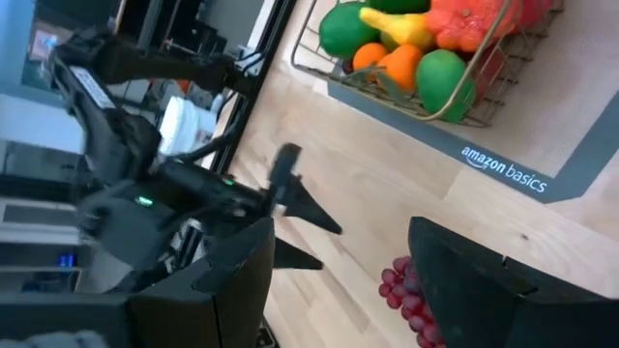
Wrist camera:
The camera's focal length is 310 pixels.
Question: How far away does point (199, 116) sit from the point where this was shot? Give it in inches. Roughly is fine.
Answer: 97 in

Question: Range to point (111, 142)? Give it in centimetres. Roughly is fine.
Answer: 31 cm

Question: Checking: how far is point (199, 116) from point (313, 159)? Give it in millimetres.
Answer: 2125 mm

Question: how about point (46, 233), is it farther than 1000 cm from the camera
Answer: nope

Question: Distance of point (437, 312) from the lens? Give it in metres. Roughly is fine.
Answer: 0.09 m

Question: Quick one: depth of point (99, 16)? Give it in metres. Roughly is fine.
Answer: 3.61 m

